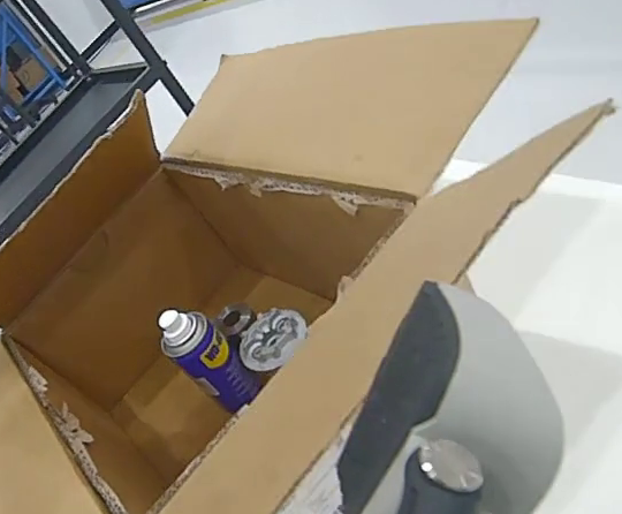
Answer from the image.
From the camera's point of view, is the can at (210, 354) or point (484, 347) farther away?
=> The can at (210, 354).
Along the viewing direction, how far away is point (493, 435)?
=> 8.6 centimetres.
Is point (183, 13) more in the foreground than point (28, 198)? (yes/no)
=> No.
Judging from the image, how far is point (484, 347) from the can at (210, 354)?
=> 36.0 centimetres.
Work out how far point (326, 77) is from the camera's viewpoint.
=> 42.9 centimetres.
Am I right that point (353, 50) is closer to the camera than point (296, 13), or not? (yes/no)
=> Yes.
From point (326, 77), how far is point (493, 435)?
=> 37.5 centimetres.
